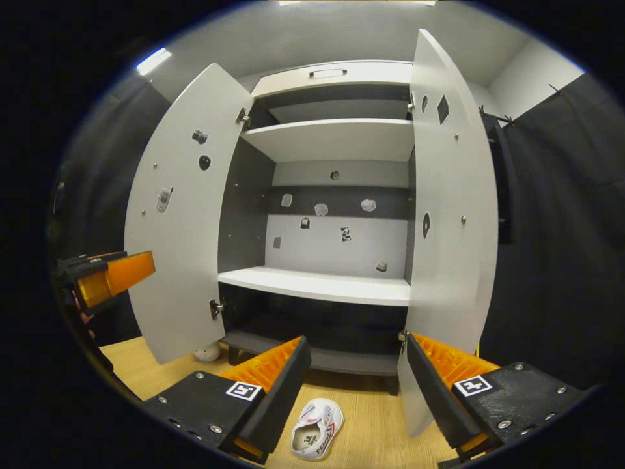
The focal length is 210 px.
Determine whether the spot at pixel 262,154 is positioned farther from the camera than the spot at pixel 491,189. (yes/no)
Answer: Yes
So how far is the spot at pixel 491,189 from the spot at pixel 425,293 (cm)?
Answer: 19.7 cm
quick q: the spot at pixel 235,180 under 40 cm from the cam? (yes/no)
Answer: No
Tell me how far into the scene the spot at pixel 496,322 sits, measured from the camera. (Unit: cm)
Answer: 54.5 cm
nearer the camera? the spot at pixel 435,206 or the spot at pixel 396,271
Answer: The spot at pixel 435,206
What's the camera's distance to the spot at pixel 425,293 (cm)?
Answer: 24.9 cm
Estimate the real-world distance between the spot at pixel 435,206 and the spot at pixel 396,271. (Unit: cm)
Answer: 45.8 cm
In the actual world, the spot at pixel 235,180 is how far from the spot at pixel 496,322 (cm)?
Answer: 116.7 cm
